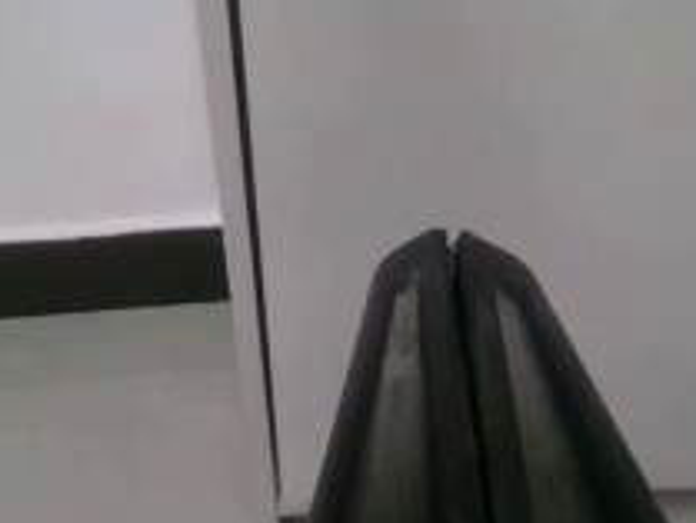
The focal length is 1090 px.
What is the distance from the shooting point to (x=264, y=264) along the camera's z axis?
0.442m

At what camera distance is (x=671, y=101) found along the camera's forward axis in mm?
404

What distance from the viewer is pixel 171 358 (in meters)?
0.812

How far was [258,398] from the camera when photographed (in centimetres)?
50.0

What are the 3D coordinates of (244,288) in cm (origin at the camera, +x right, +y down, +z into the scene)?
(-4.3, 1.1, 44.5)

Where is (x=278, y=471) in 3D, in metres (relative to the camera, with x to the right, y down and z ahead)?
(-0.037, 0.108, 0.550)

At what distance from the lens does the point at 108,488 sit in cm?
74.6

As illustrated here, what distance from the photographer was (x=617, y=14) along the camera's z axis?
37.4cm

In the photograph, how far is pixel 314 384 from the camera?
1.645ft

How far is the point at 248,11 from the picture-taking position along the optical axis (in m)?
0.356

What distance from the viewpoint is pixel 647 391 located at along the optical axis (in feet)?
1.759

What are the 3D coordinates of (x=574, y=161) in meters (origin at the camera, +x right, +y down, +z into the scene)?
(0.087, -0.038, 0.419)
